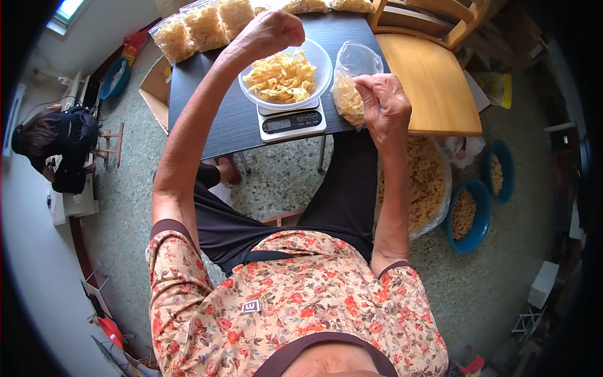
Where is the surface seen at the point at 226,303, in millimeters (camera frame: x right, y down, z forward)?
(-86, 143, 188)

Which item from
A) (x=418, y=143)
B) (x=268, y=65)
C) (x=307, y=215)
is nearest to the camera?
(x=268, y=65)

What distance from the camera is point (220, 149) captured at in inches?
15.67

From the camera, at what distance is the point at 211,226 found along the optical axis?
45.6 centimetres

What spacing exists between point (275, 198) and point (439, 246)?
1.023 metres

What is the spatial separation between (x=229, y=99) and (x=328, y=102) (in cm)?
22.7

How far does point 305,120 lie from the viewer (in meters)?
0.379

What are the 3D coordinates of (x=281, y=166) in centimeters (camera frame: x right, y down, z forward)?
(-8.4, -8.6, 91.6)

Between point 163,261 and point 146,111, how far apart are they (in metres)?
1.445

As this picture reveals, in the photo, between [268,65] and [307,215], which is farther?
[307,215]

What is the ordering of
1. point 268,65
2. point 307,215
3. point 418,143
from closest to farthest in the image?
point 268,65 → point 307,215 → point 418,143

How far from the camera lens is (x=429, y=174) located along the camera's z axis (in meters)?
0.732

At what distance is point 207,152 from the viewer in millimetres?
396

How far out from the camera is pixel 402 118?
0.222 m

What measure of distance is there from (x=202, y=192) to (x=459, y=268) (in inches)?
62.56

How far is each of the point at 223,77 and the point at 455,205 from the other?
1.176 metres

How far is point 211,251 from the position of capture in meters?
0.455

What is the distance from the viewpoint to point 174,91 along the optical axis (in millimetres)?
415

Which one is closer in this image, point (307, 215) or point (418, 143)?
point (307, 215)

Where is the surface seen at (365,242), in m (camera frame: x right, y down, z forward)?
(0.163, 0.142, 0.439)

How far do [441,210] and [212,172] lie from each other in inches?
37.90

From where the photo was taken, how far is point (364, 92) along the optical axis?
9.78 inches
